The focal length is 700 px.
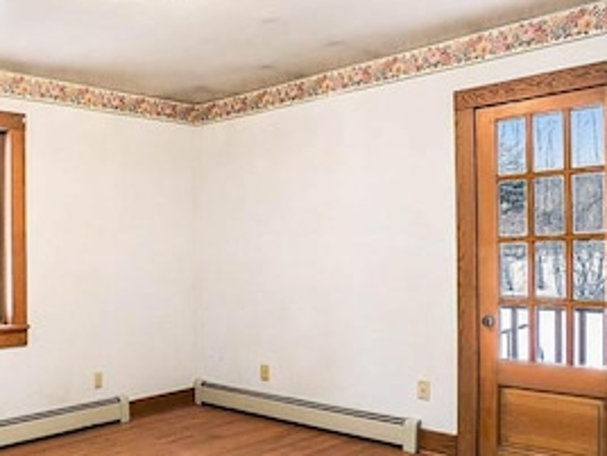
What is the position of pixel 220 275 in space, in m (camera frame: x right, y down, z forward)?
(-0.71, 0.40, 5.77)

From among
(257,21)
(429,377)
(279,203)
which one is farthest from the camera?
(279,203)

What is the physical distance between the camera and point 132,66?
463 centimetres

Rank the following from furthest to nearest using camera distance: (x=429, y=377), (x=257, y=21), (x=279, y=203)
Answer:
(x=279, y=203), (x=429, y=377), (x=257, y=21)

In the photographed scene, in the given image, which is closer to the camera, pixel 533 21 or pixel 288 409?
pixel 533 21

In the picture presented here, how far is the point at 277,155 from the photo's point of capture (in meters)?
5.40

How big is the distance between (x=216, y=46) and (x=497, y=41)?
162 centimetres

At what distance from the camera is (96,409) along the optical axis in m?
4.87

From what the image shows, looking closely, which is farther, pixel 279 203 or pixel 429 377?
pixel 279 203

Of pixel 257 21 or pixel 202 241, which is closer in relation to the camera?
pixel 257 21

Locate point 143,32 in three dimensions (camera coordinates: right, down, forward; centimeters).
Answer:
(-93, -112, 395)

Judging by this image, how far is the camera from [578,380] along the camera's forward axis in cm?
406

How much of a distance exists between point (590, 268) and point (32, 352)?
3.47 m

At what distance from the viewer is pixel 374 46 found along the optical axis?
4510 mm

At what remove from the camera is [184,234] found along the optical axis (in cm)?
585

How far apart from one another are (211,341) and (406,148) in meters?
2.30

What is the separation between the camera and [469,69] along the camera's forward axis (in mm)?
4466

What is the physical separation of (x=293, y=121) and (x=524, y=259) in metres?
1.94

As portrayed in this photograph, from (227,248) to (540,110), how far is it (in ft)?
8.42

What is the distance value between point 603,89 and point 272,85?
2261 millimetres

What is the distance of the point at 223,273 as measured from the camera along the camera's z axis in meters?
5.75

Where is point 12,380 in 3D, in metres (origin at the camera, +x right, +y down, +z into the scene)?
(-1.98, 1.03, 4.46)

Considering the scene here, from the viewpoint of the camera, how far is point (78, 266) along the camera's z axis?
4972 millimetres
